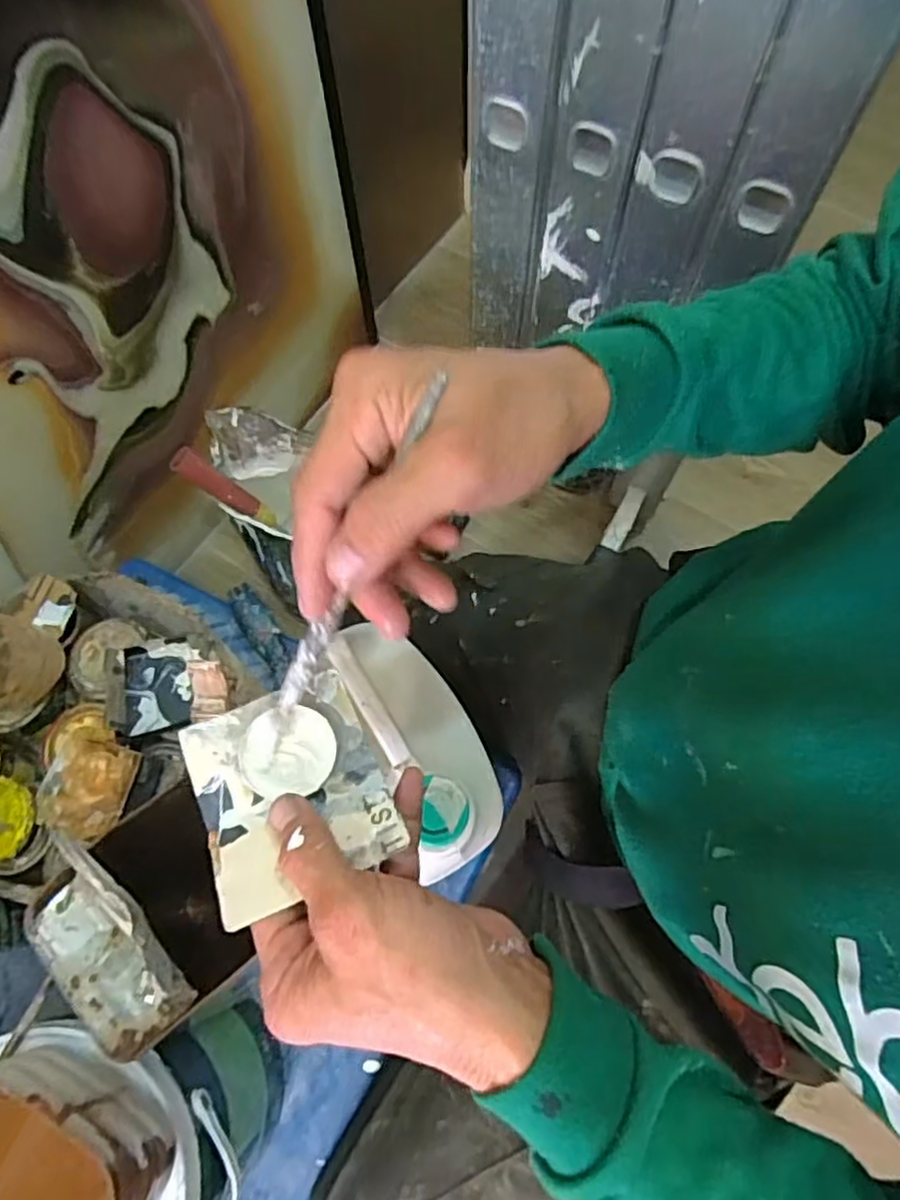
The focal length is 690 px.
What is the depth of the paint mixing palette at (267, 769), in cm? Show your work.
Edges: (207, 845), (409, 752)
Real span ~ 9.7 cm
Span in the image = sqrt((409 - 207)**2 + (845 - 752)**2) = 222 px
Distance from the camera = focal length * real span / span in the image = 690 * 9.7 / 222 = 30.1 cm
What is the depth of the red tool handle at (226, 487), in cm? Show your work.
Edges: (175, 455), (273, 523)
Real span ~ 11.8 cm
Span in the image = sqrt((273 - 175)**2 + (523 - 455)**2) = 119 px
Distance from the camera = focal length * real span / span in the image = 690 * 11.8 / 119 = 68.4 cm
